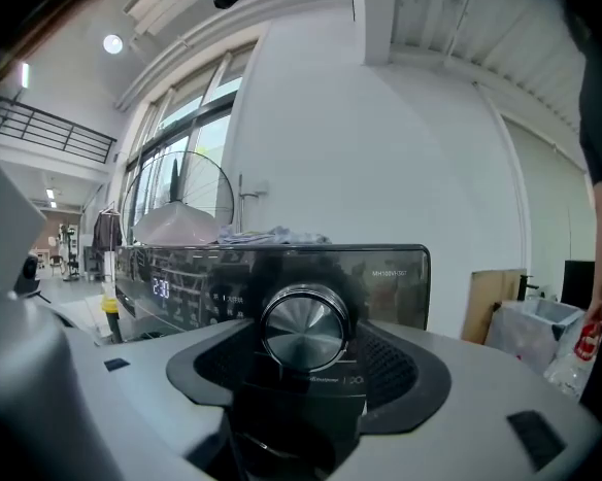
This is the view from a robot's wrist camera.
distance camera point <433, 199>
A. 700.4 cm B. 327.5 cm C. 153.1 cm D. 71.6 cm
D
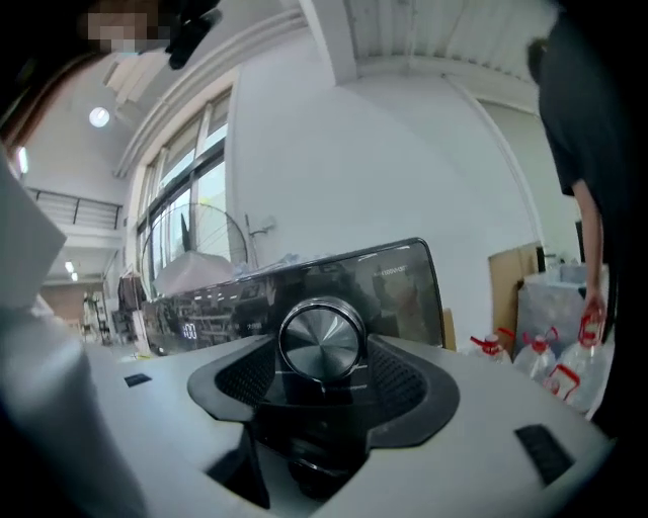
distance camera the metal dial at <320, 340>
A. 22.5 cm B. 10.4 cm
B
